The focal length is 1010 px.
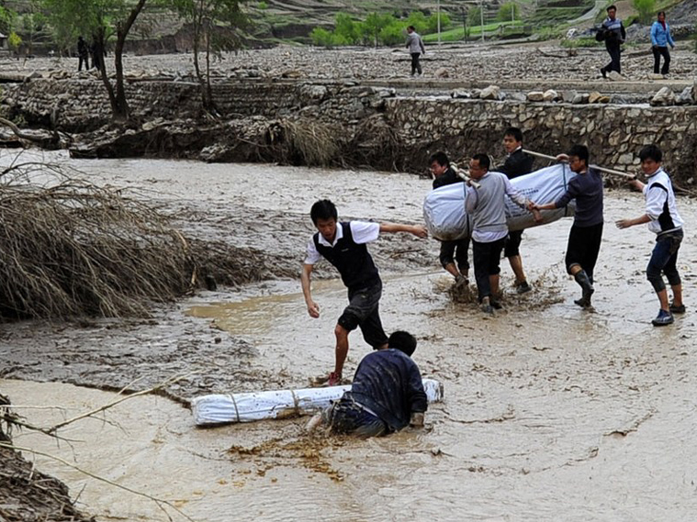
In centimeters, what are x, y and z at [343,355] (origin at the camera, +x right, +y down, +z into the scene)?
(-4, 73, 773)

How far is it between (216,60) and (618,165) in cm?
3420

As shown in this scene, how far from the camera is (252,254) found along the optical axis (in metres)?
12.7

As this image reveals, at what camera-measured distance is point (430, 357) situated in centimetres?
897

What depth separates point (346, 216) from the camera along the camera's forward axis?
15.8 m

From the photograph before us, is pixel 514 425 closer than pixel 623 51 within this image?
Yes

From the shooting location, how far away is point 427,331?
984cm

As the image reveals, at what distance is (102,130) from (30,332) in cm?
1853

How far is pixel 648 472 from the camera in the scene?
652 centimetres

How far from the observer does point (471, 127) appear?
20678mm

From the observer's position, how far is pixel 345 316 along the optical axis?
7.69 metres

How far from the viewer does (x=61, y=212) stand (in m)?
10.7

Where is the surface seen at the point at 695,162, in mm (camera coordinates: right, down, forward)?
(5812, -1646, 16959)

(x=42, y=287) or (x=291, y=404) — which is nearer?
(x=291, y=404)

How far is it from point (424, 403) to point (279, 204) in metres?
10.9

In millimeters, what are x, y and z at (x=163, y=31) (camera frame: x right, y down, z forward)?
(-13128, -16247, 71134)

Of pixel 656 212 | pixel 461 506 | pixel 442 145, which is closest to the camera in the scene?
pixel 461 506

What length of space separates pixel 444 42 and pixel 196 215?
5730 centimetres

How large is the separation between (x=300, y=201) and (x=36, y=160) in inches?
341

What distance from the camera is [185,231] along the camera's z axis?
530 inches

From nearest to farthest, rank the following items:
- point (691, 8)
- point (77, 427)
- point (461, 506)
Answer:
point (461, 506), point (77, 427), point (691, 8)

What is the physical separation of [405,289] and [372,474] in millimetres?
5428

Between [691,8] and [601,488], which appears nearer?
[601,488]
